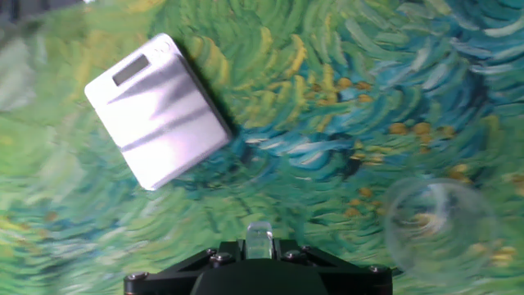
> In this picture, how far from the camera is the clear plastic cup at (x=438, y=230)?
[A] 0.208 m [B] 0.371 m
[B]
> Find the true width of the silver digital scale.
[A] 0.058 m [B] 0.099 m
[B]
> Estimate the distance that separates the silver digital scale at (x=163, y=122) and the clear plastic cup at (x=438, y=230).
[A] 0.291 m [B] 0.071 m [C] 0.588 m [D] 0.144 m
[A]
